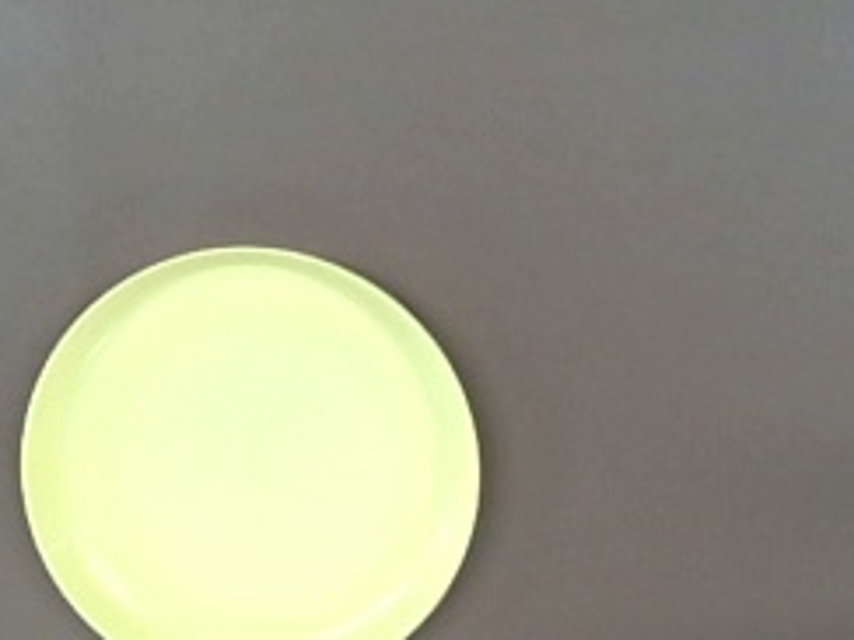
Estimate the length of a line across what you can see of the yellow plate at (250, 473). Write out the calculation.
Physical size ≈ 18.8 cm
Opposite edges: (34, 398), (472, 544)
Apparent size = √((472 − 34)² + (544 − 398)²) = 462 px
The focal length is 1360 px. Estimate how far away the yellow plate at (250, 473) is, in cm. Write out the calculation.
Depth = focal length × physical size / apparent size = 1360 × 18.8 / 462 = 55.3 cm
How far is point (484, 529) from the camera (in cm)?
56.9
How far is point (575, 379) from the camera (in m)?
0.55
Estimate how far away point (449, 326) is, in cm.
54.9
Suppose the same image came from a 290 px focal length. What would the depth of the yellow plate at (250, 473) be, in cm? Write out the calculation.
Depth = focal length × physical size / apparent size = 290 × 18.8 / 462 = 11.8 cm
